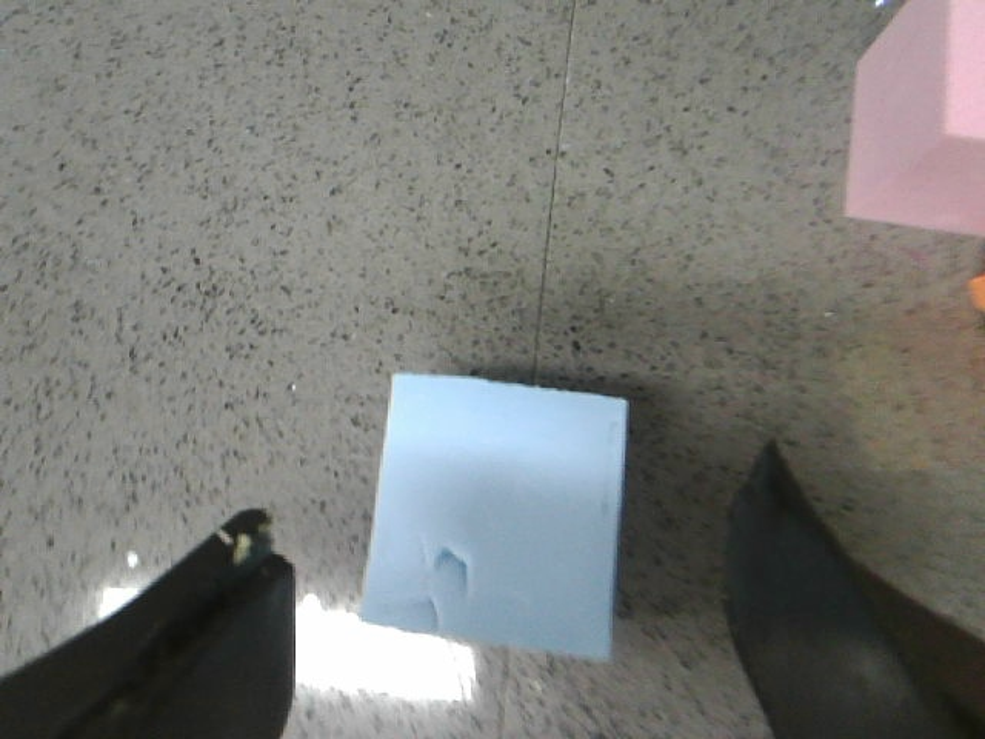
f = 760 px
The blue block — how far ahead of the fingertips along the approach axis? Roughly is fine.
57 millimetres

